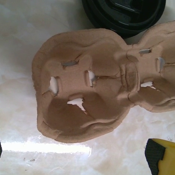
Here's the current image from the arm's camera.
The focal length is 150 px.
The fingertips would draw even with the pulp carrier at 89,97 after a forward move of 9.4 cm.
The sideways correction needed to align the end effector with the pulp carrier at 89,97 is 2.0 cm to the right.
